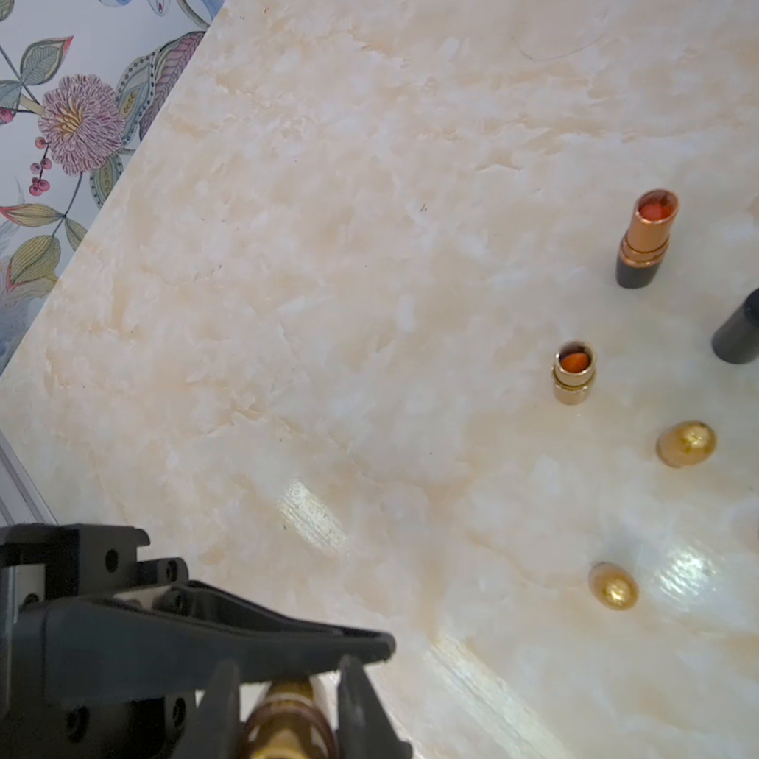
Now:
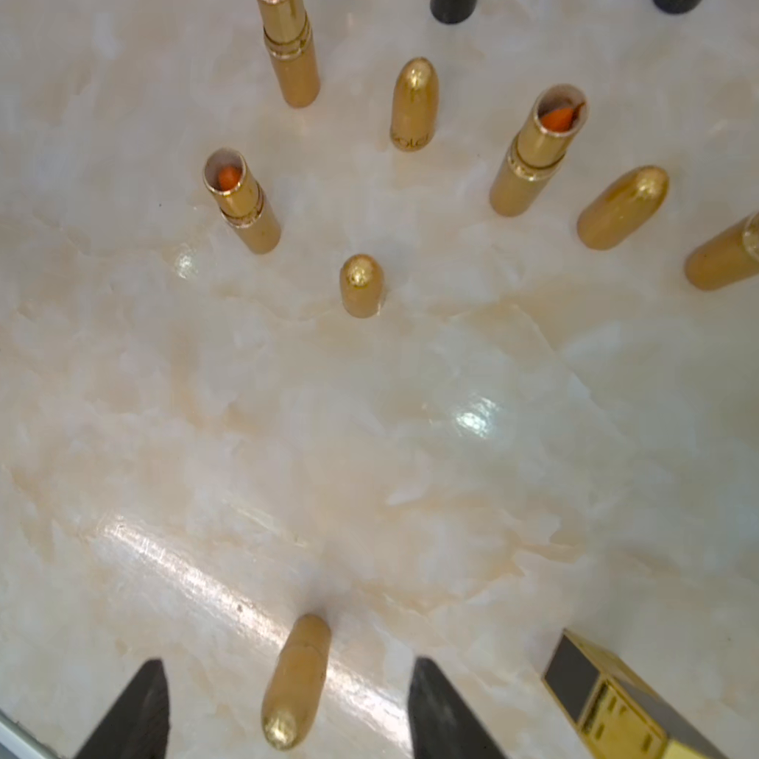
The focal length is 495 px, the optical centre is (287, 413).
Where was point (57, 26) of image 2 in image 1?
[371, 297]
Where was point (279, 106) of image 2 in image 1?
[548, 398]
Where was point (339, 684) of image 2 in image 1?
out of view
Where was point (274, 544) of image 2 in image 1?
out of view
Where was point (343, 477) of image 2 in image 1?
[567, 743]
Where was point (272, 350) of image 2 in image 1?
[513, 604]
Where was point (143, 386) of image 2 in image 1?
[394, 596]
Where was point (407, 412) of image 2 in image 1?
[642, 707]
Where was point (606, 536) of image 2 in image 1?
out of view
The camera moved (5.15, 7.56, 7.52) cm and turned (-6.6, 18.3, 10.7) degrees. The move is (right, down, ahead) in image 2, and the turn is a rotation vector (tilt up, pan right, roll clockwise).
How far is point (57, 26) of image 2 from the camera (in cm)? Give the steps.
Same point in image 1: (371, 297)
Lens distortion: small, but non-square pixels can throw off triangulation
Depth: about 26.1 cm
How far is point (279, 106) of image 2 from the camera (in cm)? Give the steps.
Same point in image 1: (548, 398)
Lens distortion: small, but non-square pixels can throw off triangulation
Depth: about 23.7 cm
